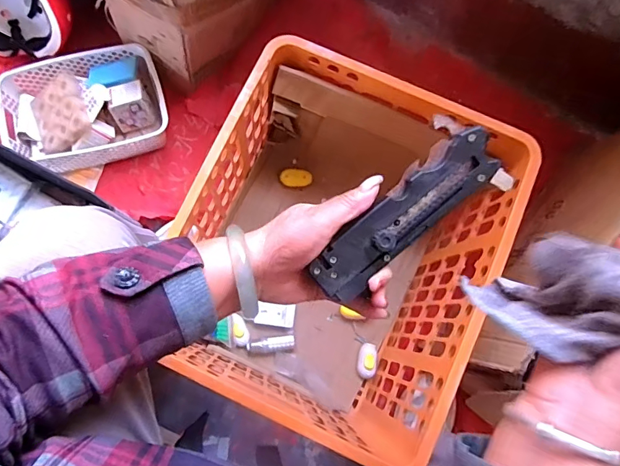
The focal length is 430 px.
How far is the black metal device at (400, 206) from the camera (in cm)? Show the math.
Edges: (307, 275), (489, 133)
True size ~ 17.6 cm
Size in pixels = sqrt((489 - 307)**2 + (275 - 133)**2) = 231 px
Depth = focal length * true size / size in pixels = 430 * 17.6 / 231 = 32.8 cm
